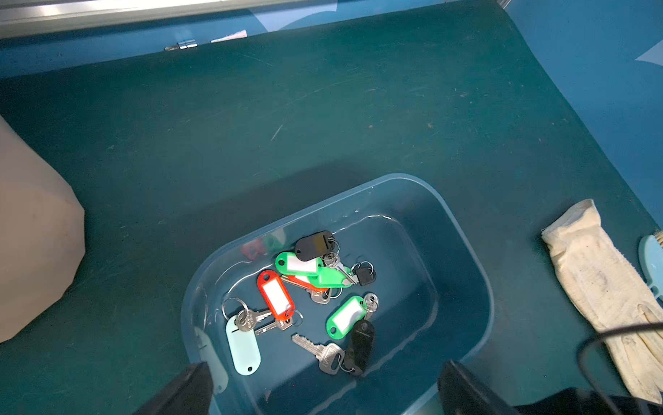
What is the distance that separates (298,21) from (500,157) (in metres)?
0.348

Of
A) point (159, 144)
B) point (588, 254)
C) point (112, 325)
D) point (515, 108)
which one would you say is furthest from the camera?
point (515, 108)

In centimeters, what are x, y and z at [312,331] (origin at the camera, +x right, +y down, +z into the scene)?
(-1.8, 11.1, 22.4)

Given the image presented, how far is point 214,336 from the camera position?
18.9cm

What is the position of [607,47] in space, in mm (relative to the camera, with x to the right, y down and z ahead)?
(477, -259, 446)

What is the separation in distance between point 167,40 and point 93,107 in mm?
106

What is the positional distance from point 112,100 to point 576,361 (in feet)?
1.994

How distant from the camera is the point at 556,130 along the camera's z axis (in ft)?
1.446

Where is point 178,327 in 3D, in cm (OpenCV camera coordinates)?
(-13.2, 9.7, 20.0)

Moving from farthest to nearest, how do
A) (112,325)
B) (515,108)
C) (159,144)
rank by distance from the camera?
(515,108), (159,144), (112,325)

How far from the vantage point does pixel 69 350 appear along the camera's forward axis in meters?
0.177

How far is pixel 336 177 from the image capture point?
0.939ft

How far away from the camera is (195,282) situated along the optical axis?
170 millimetres

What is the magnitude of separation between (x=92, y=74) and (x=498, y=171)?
513 mm

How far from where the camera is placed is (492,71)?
43.8cm

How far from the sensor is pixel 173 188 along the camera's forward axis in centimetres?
23.6

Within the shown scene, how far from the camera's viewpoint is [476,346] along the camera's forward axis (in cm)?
20.5

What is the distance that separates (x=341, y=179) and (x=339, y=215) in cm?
5.6

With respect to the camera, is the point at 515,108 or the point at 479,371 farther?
the point at 515,108

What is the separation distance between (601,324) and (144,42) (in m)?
0.648

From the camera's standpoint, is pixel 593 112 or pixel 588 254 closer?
pixel 588 254

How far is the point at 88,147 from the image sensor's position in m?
0.228
